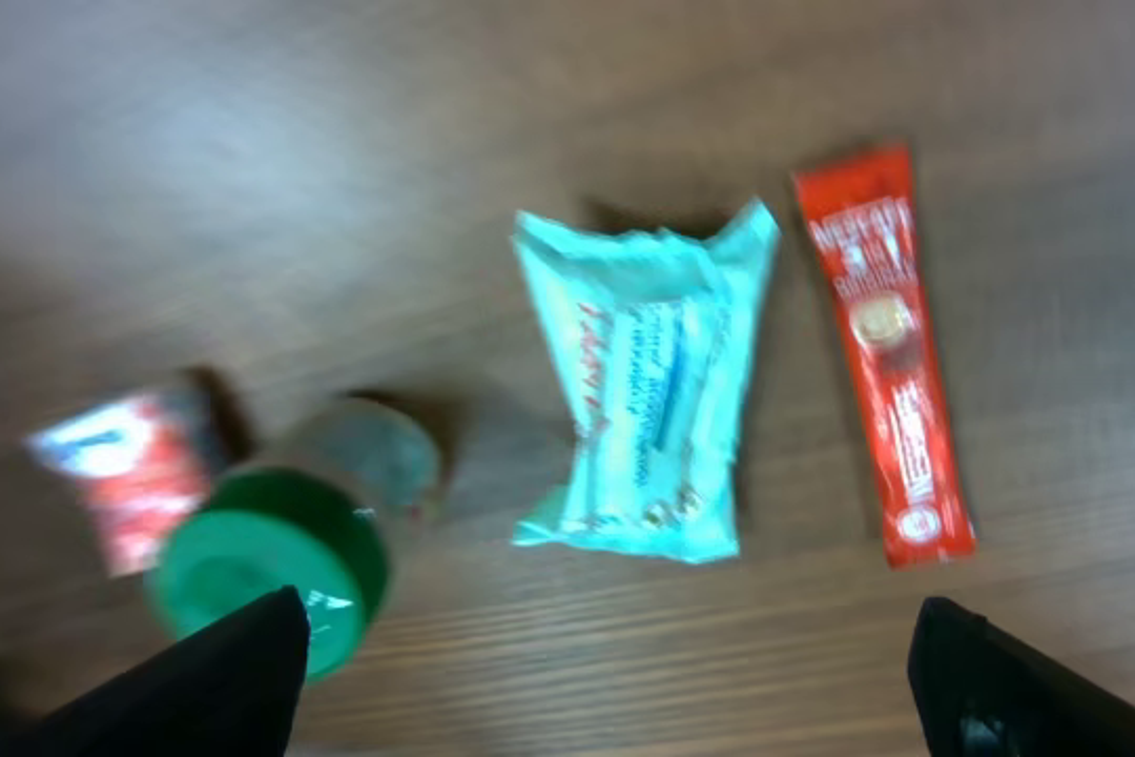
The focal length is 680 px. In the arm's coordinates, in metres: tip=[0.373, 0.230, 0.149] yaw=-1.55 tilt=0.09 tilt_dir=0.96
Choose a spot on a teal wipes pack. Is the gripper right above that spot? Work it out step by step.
Teal wipes pack: at (648, 297)
Spot straight below the gripper: (640, 349)
Offset right in the image: about 0.001 m
Offset up in the image: about 0.014 m
Image right, in the arm's axes = (cos(yaw), sin(yaw)) = (cos(-1.55), sin(-1.55)) = (0.021, -1.000)
Image up, in the arm's axes = (-sin(yaw), cos(yaw)) = (1.000, 0.021)
Move = offset right * image right + offset up * image up = 0.001 * (0.021, -1.000) + 0.014 * (1.000, 0.021) = (0.014, -0.001) m
Goal = tip + move = (0.373, 0.230) + (0.014, -0.001) = (0.387, 0.229) m
Distance to move = sqrt(0.014^2 + (-0.001)^2) = 0.014 m
Lined up (within 0.02 m)? 0.014 < 0.02, so yes
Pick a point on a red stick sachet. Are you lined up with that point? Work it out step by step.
Red stick sachet: at (854, 192)
Spot straight below the gripper: (640, 349)
Offset right in the image: about 0.065 m
Offset up in the image: about 0.043 m
Image right, in the arm's axes = (cos(yaw), sin(yaw)) = (cos(-1.55), sin(-1.55)) = (0.021, -1.000)
Image up, in the arm's axes = (-sin(yaw), cos(yaw)) = (1.000, 0.021)
Move = offset right * image right + offset up * image up = 0.065 * (0.021, -1.000) + 0.043 * (1.000, 0.021) = (0.044, -0.064) m
Goal = tip + move = (0.373, 0.230) + (0.044, -0.064) = (0.417, 0.166) m
Distance to move = sqrt(0.044^2 + (-0.064)^2) = 0.078 m
Lined up (within 0.02 m)? 0.078 >= 0.02, so no
